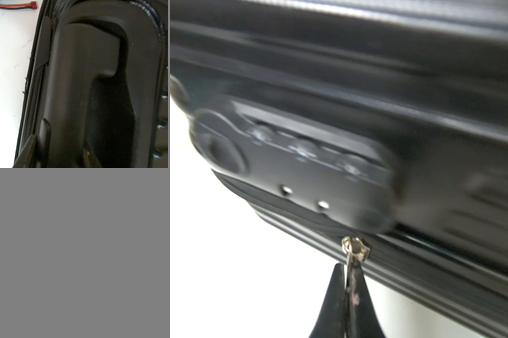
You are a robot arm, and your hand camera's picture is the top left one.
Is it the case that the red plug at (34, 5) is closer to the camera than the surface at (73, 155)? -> No.
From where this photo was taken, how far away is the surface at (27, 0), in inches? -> 8.2in.
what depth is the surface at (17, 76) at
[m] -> 0.213m.
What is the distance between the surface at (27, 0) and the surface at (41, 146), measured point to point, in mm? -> 266mm.
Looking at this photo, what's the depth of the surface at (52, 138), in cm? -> 7.0cm.
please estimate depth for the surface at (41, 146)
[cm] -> 7.1cm.
